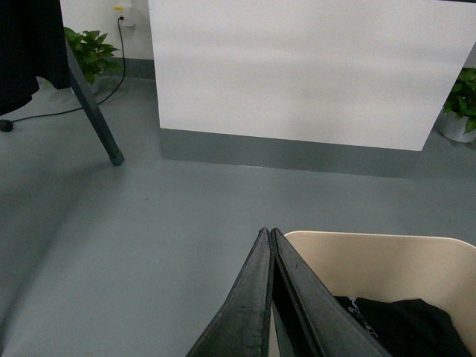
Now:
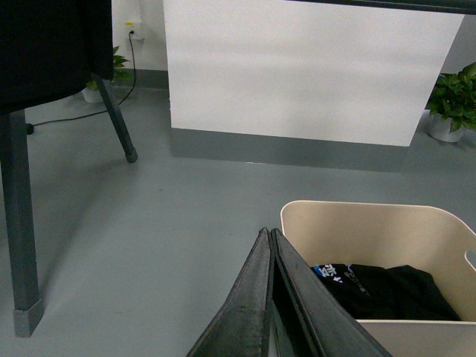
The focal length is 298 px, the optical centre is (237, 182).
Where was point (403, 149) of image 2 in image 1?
[415, 154]
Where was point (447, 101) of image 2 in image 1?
[463, 98]
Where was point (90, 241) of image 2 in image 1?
[64, 261]
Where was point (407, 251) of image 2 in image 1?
[421, 285]
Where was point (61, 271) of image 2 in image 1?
[28, 299]
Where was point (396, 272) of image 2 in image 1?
[407, 308]
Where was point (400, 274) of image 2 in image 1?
[412, 310]
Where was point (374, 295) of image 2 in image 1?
[383, 338]
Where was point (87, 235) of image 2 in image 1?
[61, 254]
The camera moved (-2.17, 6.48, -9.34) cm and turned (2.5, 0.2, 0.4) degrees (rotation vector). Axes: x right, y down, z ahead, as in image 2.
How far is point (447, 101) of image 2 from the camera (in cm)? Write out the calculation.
Match in image 1: (463, 98)
Lens distortion: small
Corrected for the turn = (463, 98) rotated by (-2.5, -0.2, -0.4) degrees = (458, 111)
Disparity in x = 458 - 447 = 11 px
Pixels from centre = 458 - 237 = 221 px
Depth = (focal length * move right - pixels from centre * move ahead) / disparity = (298 * (-2.17) - 221 * (-9.34)) / 11 = (-646.66 - (-2064.14)) / 11 = 1417.48 / 11 = 128.9 cm
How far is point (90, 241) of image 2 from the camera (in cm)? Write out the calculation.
Match in image 1: (64, 261)
Lens distortion: small
Corrected for the turn = (64, 261) rotated by (-2.5, -0.2, -0.4) degrees = (61, 277)
Disparity in y = 277 - 241 = 36 px
Pixels from centre = 277 - 182 = 95 px
Depth = (focal length * move down - pixels from centre * move ahead) / disparity = (298 * 6.48 - 95 * (-9.34)) / 36 = (1931.04 - (-887.3)) / 36 = 2818.34 / 36 = 78.3 cm
